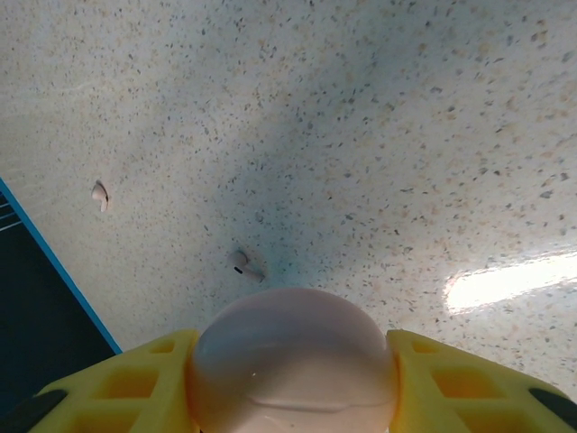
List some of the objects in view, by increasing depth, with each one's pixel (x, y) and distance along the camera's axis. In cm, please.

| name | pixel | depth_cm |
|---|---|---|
| small white earbud | [237, 259] | 28.7 |
| small white earbud | [98, 192] | 37.6 |

